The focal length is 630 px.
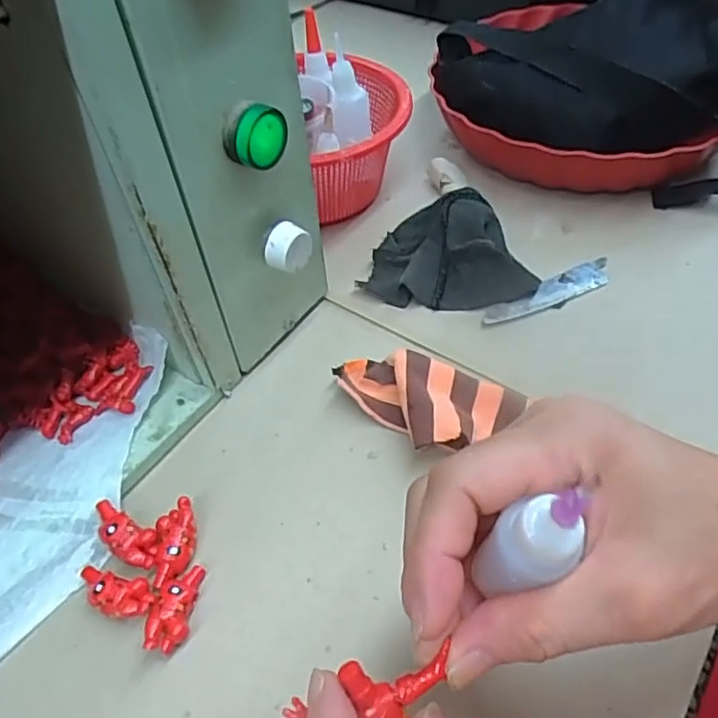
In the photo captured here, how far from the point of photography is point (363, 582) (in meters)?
0.301

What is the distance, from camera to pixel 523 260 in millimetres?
431

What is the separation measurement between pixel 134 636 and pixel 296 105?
26.3 centimetres

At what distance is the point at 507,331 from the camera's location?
39.8 cm

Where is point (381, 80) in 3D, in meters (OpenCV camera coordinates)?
(0.017, -0.207, 0.471)

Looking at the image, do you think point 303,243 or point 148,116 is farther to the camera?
point 303,243

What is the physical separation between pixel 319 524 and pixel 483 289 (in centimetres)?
18.3

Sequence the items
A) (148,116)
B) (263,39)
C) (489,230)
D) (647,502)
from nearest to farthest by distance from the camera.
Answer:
(647,502)
(148,116)
(263,39)
(489,230)

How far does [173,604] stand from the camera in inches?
11.20

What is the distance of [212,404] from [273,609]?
4.77 inches

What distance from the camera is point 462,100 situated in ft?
1.564

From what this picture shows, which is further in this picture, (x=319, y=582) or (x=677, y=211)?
(x=677, y=211)

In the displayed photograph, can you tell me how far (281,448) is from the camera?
1.150ft

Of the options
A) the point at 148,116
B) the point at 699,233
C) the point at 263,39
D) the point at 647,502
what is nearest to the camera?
the point at 647,502

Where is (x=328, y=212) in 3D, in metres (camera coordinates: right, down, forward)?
(-0.022, -0.106, 0.458)

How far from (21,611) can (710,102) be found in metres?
0.533

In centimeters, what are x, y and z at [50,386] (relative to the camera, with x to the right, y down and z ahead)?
(-16.9, 1.5, 34.7)

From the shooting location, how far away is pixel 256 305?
0.368 metres

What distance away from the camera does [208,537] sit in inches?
12.44

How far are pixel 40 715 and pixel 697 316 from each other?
0.416 meters

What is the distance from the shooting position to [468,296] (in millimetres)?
405

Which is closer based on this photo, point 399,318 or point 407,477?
point 407,477
